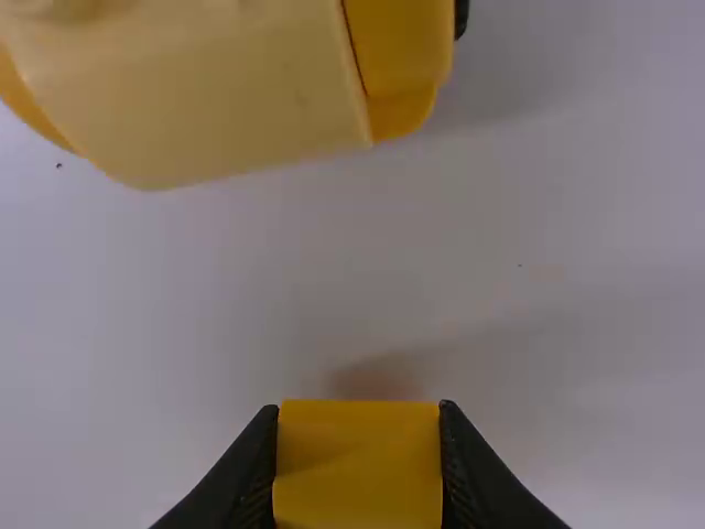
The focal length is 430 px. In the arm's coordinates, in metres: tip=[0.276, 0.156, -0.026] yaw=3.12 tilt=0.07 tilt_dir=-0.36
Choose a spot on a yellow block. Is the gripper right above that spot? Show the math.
Yellow block: at (358, 468)
Where the gripper would land: (356, 428)
Offset right in the picture ~ 0.001 m
Offset up in the picture ~ 0.001 m
Picture right, in the arm's axes = (cos(yaw), sin(yaw)) = (cos(3.12), sin(3.12)) = (-1.000, 0.022)
Picture up, in the arm's axes = (-sin(yaw), cos(yaw)) = (-0.022, -1.000)
Move = offset right * picture right + offset up * picture up = 0.001 * (-1.000, 0.022) + 0.001 * (-0.022, -1.000) = (-0.001, -0.001) m
Goal = tip + move = (0.276, 0.156) + (-0.001, -0.001) = (0.275, 0.155) m
Distance to move = sqrt((-0.001)**2 + (-0.001)**2) = 0.001 m
Lined up (within 0.02 m)? 0.001 < 0.02, so yes
